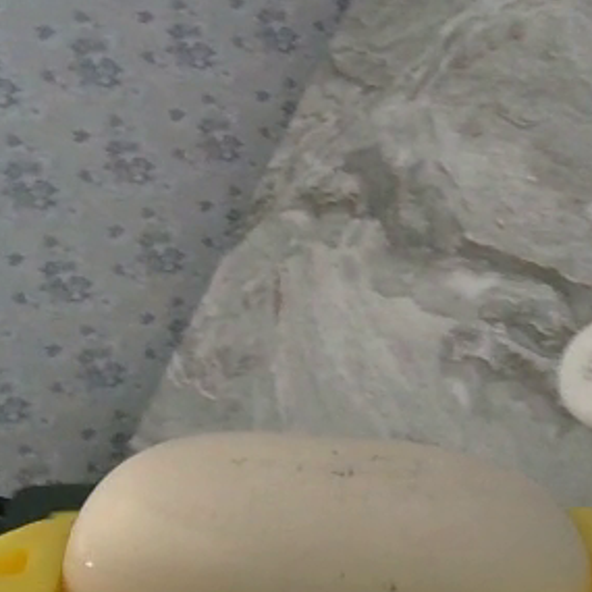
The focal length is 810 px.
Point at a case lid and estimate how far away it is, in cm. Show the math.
Location: (291, 559)
Opposite edges: (69, 540), (590, 586)
Span in pixels = √((590 - 69)² + (586 - 540)²) = 523 px
True span ≈ 4.8 cm
Distance = focal length × true span / span in pixels = 810 × 4.8 / 523 = 7.4 cm
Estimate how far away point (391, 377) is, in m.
0.47
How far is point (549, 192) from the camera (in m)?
0.44
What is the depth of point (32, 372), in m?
0.69
